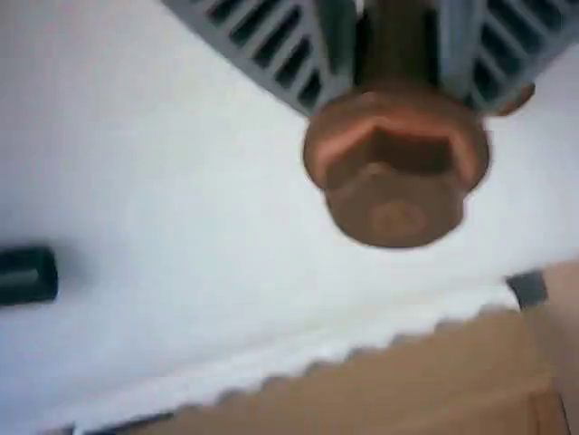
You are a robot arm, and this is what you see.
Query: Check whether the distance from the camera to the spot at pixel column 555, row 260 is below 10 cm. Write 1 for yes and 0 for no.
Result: 0
